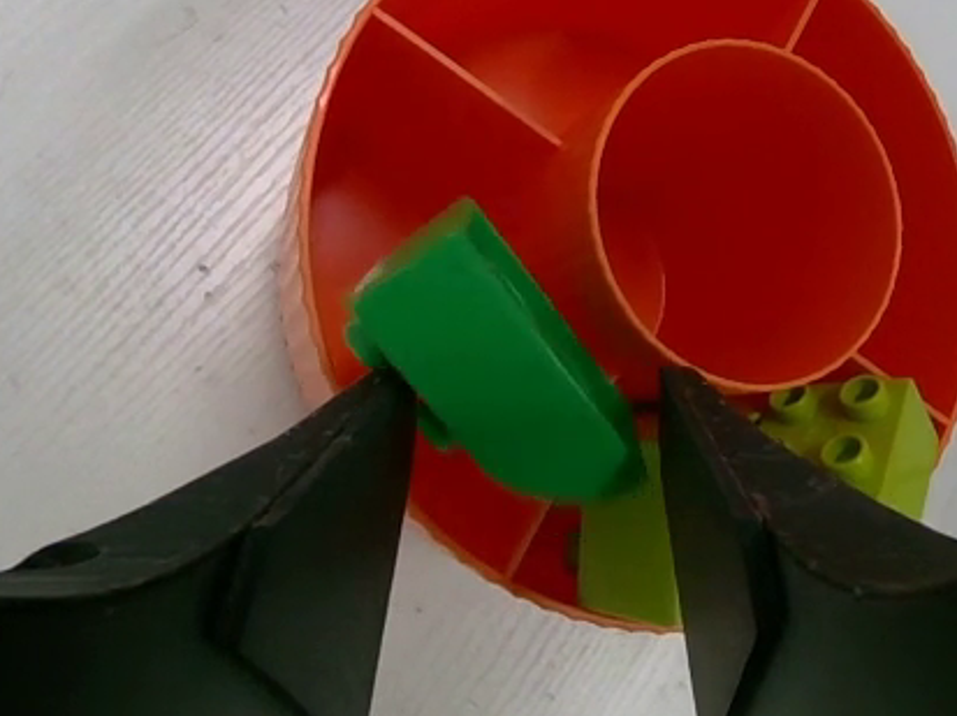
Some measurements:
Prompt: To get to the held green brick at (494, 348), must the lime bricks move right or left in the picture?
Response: Left.

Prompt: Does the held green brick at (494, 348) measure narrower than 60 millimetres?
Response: Yes.

